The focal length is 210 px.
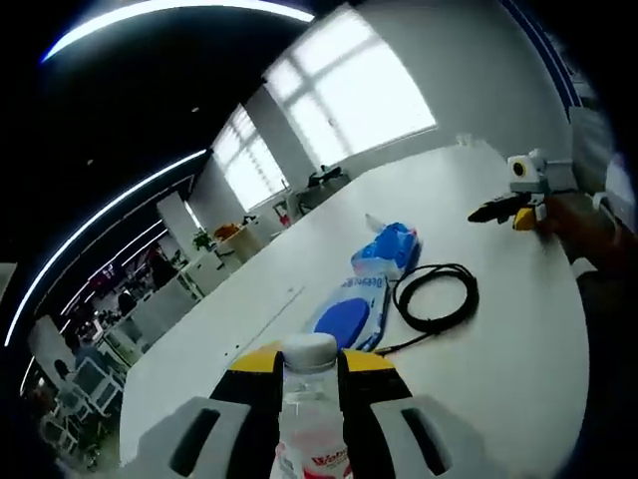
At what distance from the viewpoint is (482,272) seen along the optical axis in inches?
10.11

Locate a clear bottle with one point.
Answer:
[310,419]

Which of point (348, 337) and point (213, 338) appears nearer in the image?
point (348, 337)

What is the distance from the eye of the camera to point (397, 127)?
1878mm

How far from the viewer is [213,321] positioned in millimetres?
608

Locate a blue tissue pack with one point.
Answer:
(390,248)

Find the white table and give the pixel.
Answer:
(498, 339)

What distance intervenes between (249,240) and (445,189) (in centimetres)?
312.5

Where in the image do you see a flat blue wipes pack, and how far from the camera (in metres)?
(349,317), 0.326 metres

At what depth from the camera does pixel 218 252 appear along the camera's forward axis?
323.2 cm

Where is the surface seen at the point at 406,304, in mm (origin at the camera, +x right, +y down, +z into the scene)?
(140, 80, 295)

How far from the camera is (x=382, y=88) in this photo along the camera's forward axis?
5.489ft

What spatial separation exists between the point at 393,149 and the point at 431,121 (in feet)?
1.868

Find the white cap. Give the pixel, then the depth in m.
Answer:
(309, 349), 0.104 m

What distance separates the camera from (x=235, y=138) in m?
3.508

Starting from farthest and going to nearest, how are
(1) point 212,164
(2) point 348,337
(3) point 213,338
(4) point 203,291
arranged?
(1) point 212,164 > (4) point 203,291 > (3) point 213,338 > (2) point 348,337

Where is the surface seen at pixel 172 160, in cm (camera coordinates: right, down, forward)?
(-309.8, -201.8, 353.0)

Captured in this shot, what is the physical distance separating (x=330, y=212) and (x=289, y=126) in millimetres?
2343

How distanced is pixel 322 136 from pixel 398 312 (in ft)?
9.136

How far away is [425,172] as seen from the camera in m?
0.893

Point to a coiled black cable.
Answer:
(437, 297)

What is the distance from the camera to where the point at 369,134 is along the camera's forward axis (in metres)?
2.134

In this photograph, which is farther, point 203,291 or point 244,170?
point 244,170
